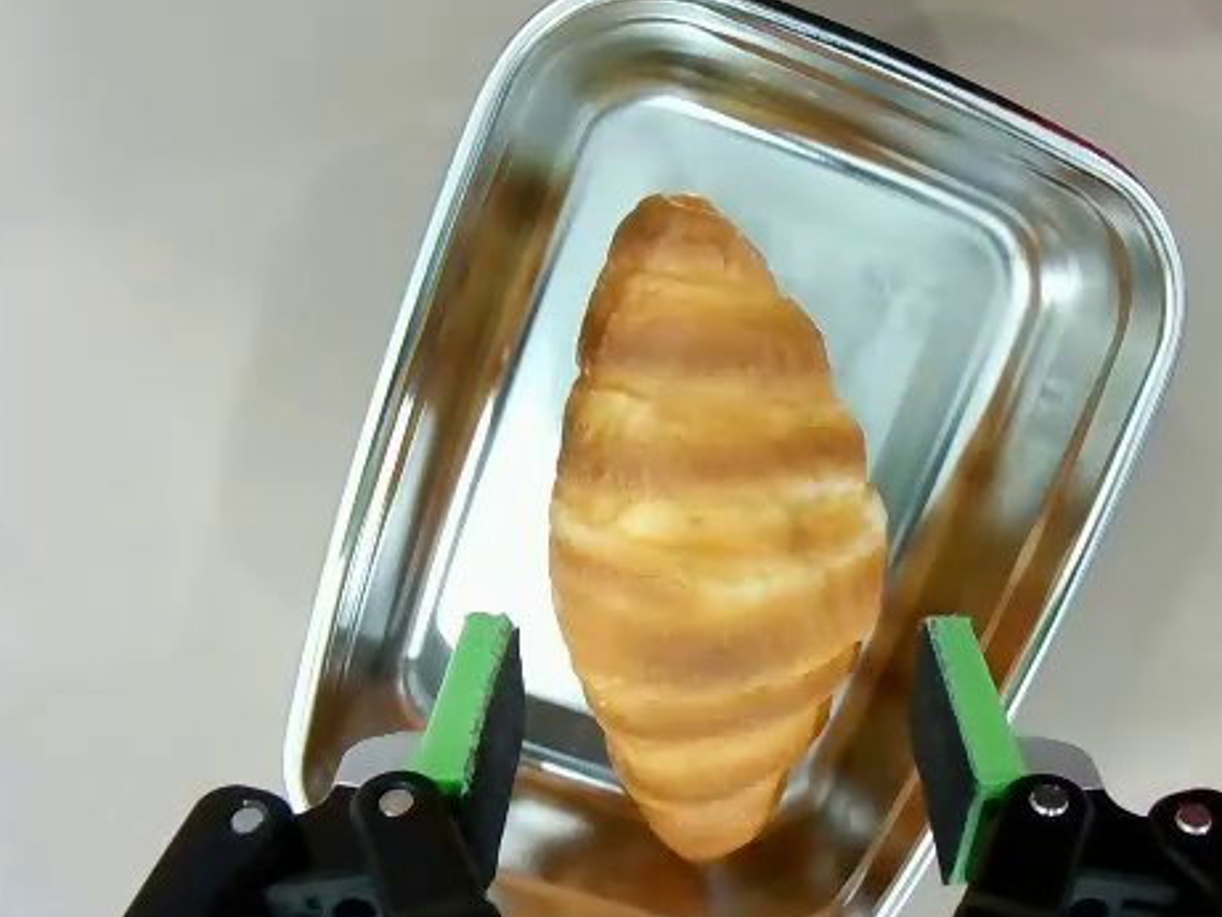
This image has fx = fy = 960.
What distance separates the croissant from the camera? -> 17 cm
Jaw opening for the croissant? -> 7 cm
